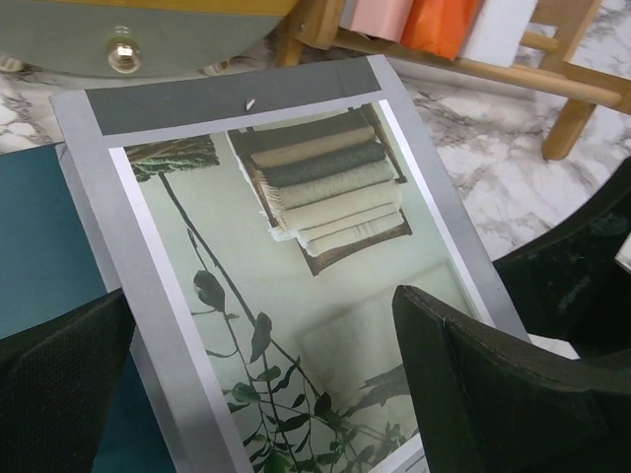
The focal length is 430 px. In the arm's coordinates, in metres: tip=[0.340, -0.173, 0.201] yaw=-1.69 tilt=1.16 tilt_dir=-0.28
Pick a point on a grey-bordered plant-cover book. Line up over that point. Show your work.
Grey-bordered plant-cover book: pixel (264, 212)
Going straight down, the gripper lands at: (264, 294)
Error right in the image ≈ 0.000 m
Error up in the image ≈ 0.029 m
Image right, in the arm's axes = (cos(yaw), sin(yaw)) = (cos(-1.69), sin(-1.69)) = (-0.119, -0.993)
Image up, in the arm's axes = (-sin(yaw), cos(yaw)) = (0.993, -0.119)
Move = error right × image right + error up × image up = 0.000 × (-0.119, -0.993) + 0.029 × (0.993, -0.119) = (0.029, -0.003) m
New position = tip + move = (0.340, -0.173) + (0.029, -0.003) = (0.369, -0.176) m
Length of the move = √(0.029² + (-0.003)²) = 0.029 m
Already lined up (within 0.02 m)? 0.029 ≥ 0.02, so no
